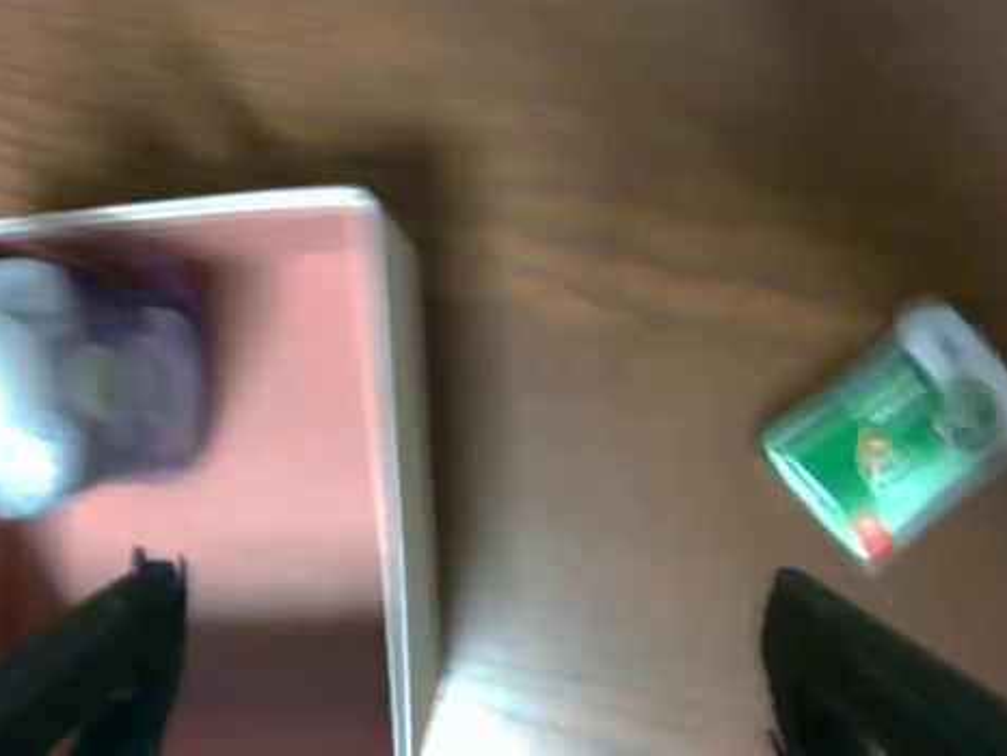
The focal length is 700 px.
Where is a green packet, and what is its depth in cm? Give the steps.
Pixel: (900, 430)
Endpoints: (813, 516), (998, 353)
Apparent size = √((998 − 813)² + (516 − 353)²) = 247 px
Real size ≈ 9.1 cm
Depth = focal length × real size ÷ apparent size = 700 × 9.1 ÷ 247 = 25.8 cm
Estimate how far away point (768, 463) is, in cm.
29.1
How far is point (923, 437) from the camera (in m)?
0.257
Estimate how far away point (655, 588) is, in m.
0.292
